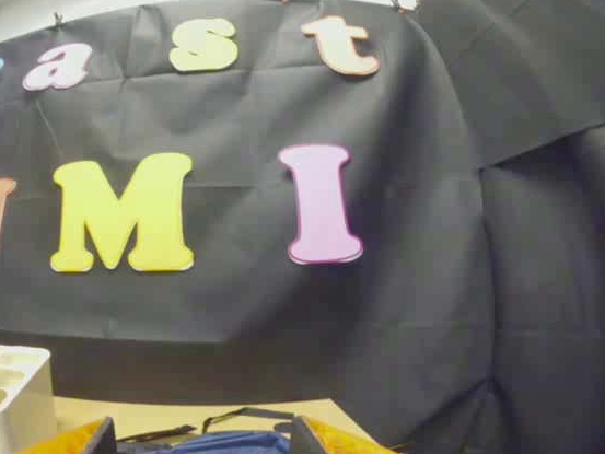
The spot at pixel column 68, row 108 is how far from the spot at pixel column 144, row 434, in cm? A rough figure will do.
About 93 cm.

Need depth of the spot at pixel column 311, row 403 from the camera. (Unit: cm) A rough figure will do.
The camera is 74 cm from the spot at pixel column 311, row 403.

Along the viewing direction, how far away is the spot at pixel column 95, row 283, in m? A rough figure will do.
0.68 m or so.

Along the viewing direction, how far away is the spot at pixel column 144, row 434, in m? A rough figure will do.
About 0.49 m.

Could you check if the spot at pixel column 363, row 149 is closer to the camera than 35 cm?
nope

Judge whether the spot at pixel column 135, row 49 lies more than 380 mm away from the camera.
yep

